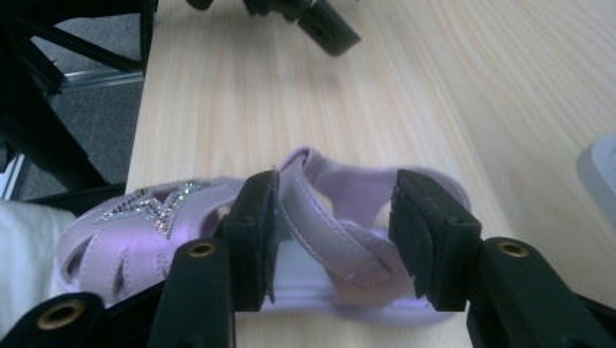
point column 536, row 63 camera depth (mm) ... 240
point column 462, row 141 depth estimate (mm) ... 208
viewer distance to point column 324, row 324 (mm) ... 157
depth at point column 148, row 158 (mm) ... 213
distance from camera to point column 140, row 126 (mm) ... 227
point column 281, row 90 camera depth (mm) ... 238
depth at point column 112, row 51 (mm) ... 1213
